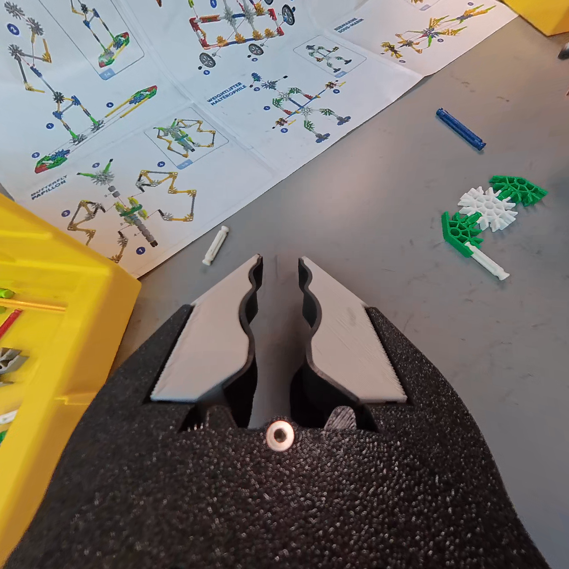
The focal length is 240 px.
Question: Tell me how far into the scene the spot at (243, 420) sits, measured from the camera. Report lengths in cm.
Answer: 13.9

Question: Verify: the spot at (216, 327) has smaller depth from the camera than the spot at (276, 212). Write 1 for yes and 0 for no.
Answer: 1

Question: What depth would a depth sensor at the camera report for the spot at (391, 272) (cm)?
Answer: 17.0

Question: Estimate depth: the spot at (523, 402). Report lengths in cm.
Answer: 13.7

